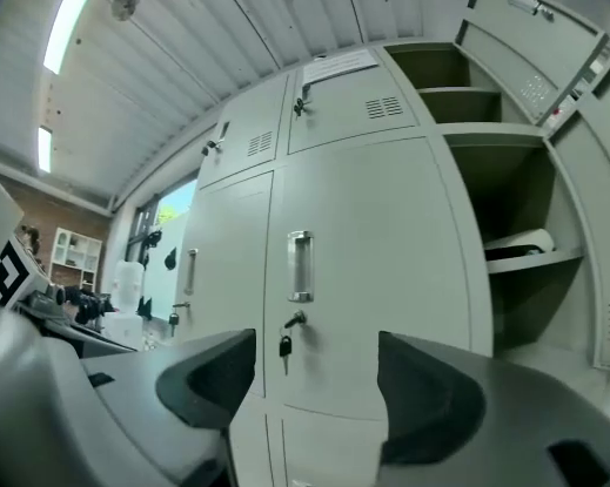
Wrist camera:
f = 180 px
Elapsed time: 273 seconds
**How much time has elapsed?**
273 seconds

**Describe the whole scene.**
A gripper is held in front of a tall pale grey metal cabinet, with keys hanging from locks on its closed doors. One section on the right is open and shows its shelves. A window, a brick wall and a white shelf are in the background on the left, under a ribbed white ceiling.

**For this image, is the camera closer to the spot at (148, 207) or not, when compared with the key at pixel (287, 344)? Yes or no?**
No

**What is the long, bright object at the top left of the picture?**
It is a ceiling light.

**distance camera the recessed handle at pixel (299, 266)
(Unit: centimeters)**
Looks like 26.9 cm.

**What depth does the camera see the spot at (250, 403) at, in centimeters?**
It's roughly 23.8 cm from the lens.

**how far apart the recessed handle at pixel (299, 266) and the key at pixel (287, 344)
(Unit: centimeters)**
Best guess: 11.3 cm.

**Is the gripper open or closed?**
The gripper is open, with a gap between its two fingers.

